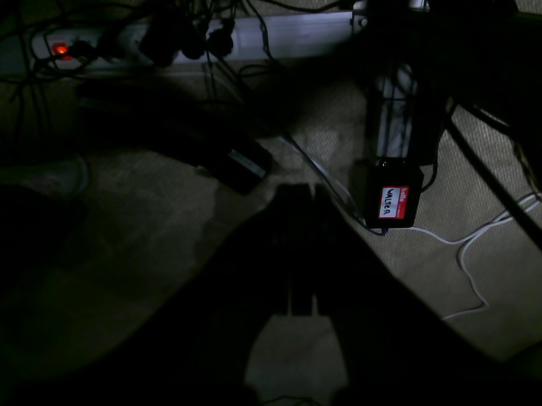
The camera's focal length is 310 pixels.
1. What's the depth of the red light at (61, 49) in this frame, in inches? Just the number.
20.1
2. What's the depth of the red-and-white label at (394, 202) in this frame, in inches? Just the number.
22.8
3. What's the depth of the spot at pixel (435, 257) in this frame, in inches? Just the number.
29.5
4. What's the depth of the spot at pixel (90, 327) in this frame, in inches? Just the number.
37.1
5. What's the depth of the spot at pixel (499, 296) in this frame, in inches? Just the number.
31.1
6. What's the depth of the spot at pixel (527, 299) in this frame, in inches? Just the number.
30.9
